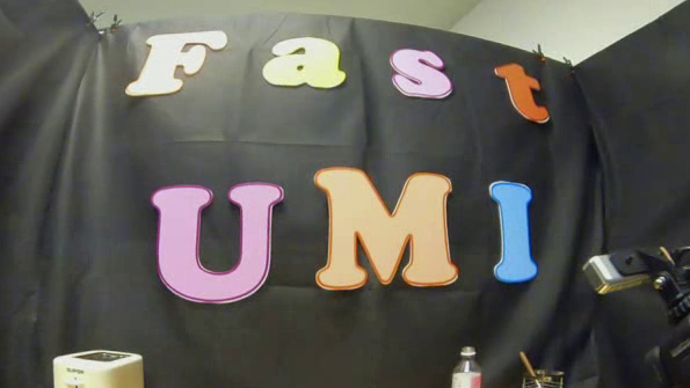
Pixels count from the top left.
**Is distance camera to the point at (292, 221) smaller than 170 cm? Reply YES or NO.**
YES

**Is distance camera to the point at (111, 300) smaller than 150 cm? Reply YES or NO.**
YES

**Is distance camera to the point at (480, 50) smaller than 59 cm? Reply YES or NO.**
NO

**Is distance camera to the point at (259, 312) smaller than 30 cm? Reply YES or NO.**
NO

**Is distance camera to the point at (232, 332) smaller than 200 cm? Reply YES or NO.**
YES

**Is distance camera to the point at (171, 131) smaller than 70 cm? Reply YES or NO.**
NO

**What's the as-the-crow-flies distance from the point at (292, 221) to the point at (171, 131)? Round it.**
~42 cm

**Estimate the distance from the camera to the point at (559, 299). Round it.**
~85 cm

